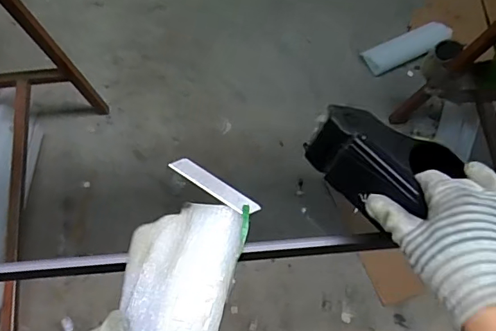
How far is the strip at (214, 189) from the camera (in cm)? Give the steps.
Opposite edges: (175, 161), (254, 213)
Actual span ~ 10.0 cm
Span in pixels = sqrt((254 - 175)**2 + (213 - 161)**2) = 95 px
Focal length ~ 480 px
Distance from the camera = focal length * actual span / span in pixels = 480 * 10.0 / 95 = 50.5 cm
